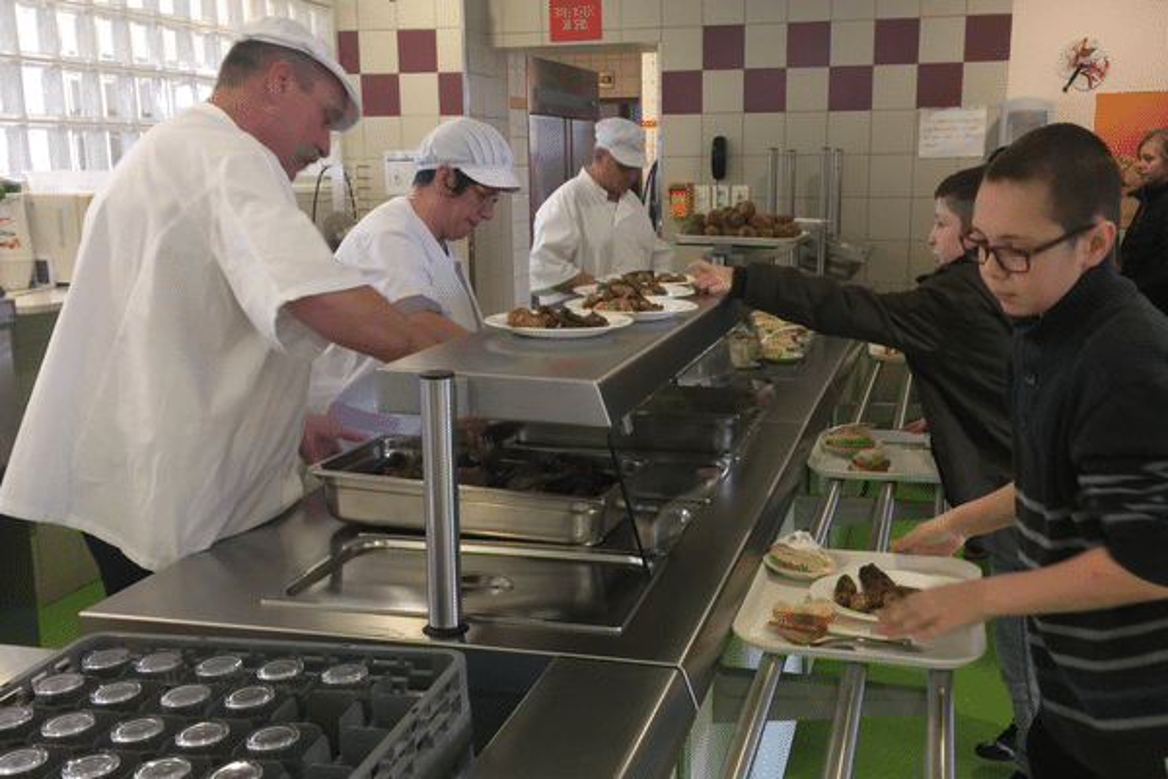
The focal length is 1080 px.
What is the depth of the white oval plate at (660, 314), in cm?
219.9
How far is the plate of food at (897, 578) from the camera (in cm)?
179.2
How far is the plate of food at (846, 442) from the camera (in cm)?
280.3
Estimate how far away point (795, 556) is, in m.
1.91
